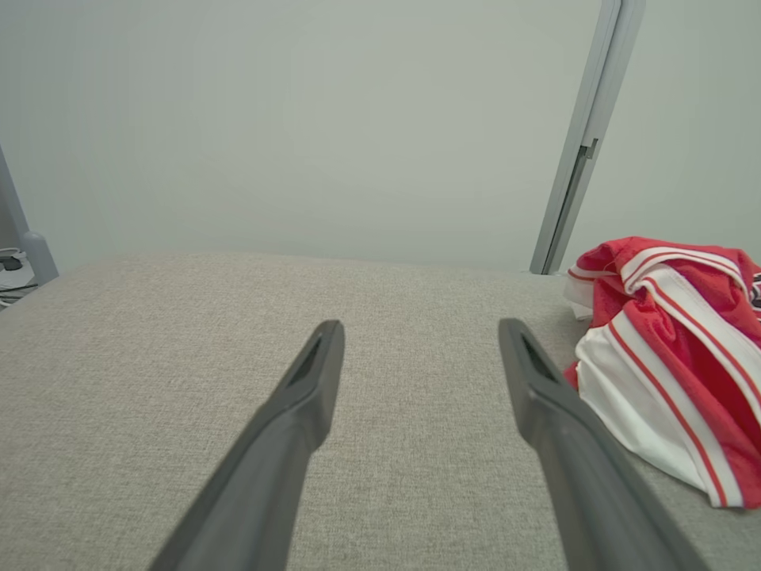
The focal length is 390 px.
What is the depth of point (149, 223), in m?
0.70
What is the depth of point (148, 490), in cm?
19.1
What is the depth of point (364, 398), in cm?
25.7
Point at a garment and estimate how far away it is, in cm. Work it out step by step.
Location: (700, 358)
Opposite edges: (677, 478), (704, 246)
Size in pixels = √((704 - 677)² + (478 - 246)²) = 234 px
True size ≈ 14.7 cm
Depth = focal length × true size / size in pixels = 390 × 14.7 / 234 = 24.5 cm
